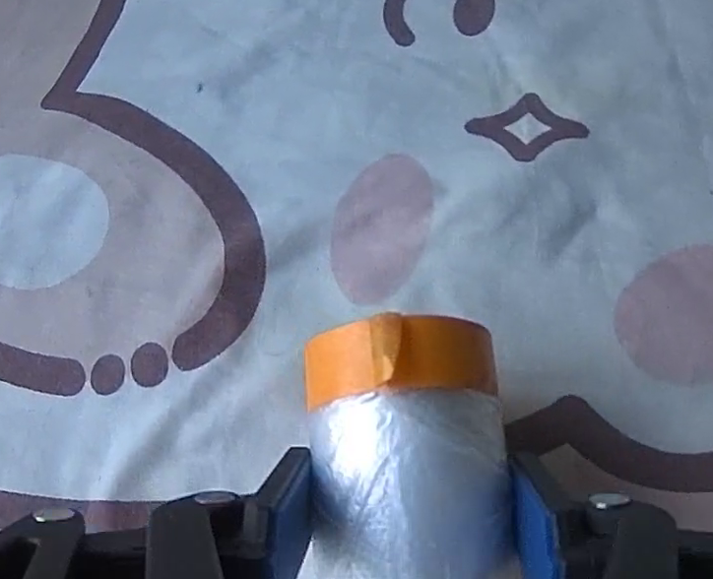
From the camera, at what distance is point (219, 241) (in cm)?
21.8

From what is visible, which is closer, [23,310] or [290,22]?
[23,310]

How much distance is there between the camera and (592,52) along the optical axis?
0.769ft

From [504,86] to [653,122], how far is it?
0.051 meters

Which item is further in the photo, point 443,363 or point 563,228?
point 563,228

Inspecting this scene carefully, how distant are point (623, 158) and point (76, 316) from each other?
0.176m

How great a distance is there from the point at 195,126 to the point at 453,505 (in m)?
0.159

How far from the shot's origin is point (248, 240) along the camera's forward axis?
0.217 metres

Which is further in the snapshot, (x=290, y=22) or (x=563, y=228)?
(x=290, y=22)

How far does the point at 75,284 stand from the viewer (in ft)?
0.716

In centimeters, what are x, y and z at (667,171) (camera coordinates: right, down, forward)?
(9.7, -3.8, 21.6)

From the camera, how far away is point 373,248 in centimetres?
21.3

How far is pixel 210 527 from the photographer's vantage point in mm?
103

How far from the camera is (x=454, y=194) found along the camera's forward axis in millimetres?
217

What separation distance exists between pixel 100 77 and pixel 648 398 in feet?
0.694

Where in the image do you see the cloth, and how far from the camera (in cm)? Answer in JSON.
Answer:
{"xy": [513, 51], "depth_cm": 23.6}

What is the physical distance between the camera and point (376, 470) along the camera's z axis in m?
0.130

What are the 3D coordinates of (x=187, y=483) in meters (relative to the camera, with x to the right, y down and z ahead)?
(-0.046, 0.052, 0.191)
